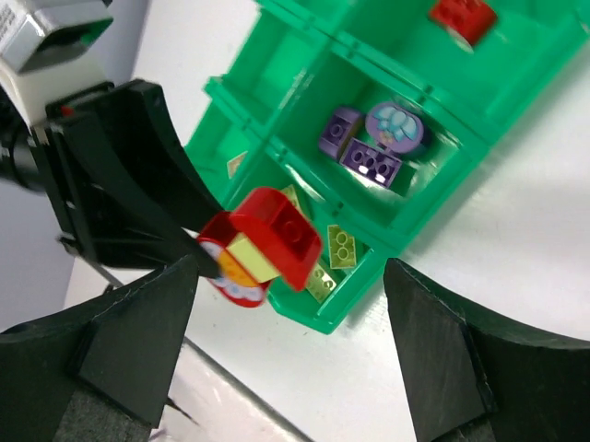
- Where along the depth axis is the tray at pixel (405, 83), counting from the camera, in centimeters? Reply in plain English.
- In camera coordinates, the tray at pixel (405, 83) has a depth of 30.5 centimeters.
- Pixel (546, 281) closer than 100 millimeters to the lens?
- no
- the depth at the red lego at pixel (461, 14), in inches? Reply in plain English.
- In camera coordinates, the red lego at pixel (461, 14) has a depth of 13.3 inches.
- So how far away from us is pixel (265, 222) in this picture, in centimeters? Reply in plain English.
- In this image, the depth of pixel (265, 222) is roughly 20.8 centimeters.
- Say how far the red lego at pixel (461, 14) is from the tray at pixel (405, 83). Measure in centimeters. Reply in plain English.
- The segment joining the red lego at pixel (461, 14) and the tray at pixel (405, 83) has a length of 10.6 centimeters.
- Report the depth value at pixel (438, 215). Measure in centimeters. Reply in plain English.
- From the lens, pixel (438, 215) is about 35.7 centimeters away.
